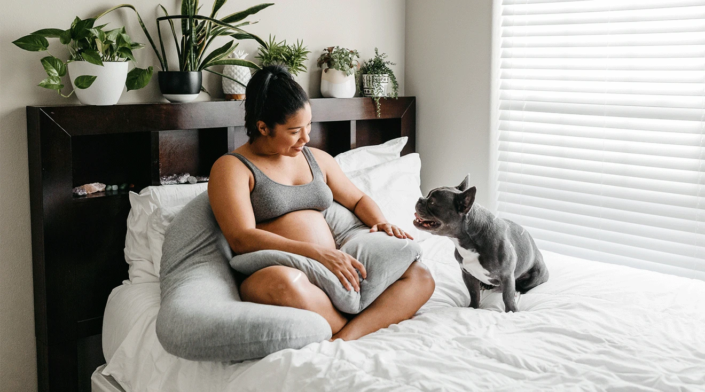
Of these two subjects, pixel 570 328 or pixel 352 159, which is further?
pixel 352 159

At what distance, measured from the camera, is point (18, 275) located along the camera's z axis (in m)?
2.18

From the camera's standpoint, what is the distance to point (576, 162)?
2.75 m

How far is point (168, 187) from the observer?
7.54 feet

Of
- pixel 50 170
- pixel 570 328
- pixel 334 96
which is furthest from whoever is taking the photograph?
pixel 334 96

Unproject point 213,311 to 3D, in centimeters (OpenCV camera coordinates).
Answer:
(-36, 30, 159)

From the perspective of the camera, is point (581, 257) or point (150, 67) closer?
point (150, 67)

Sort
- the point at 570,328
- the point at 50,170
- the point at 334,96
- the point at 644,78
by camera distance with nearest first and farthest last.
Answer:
1. the point at 570,328
2. the point at 50,170
3. the point at 644,78
4. the point at 334,96

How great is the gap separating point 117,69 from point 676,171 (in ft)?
7.15

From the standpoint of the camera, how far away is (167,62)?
2.46 metres

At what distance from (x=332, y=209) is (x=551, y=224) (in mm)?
1199

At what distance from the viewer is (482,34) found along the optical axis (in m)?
3.00

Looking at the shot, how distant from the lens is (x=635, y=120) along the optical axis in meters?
2.54

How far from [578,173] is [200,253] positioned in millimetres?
1730

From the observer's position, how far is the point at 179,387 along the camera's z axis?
1.64m

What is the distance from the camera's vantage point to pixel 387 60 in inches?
129

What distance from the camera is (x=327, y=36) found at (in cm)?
299

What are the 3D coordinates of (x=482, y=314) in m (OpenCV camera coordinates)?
(0.38, 0.34, 1.76)

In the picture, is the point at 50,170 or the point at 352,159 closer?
the point at 50,170

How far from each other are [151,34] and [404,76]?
1475mm

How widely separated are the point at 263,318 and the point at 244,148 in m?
0.77

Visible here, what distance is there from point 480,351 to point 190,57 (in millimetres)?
1602

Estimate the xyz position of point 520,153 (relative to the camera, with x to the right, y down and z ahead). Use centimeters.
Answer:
(82, -21, 298)
